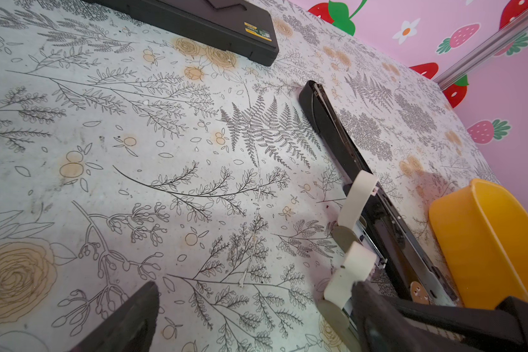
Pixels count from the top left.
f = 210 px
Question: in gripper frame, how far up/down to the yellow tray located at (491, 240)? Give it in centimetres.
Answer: It's 8.7 centimetres down.

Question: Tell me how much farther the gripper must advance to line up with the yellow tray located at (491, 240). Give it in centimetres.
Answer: Something like 12.0 centimetres.

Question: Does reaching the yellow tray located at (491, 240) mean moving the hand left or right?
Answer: Pretty sure it's right.

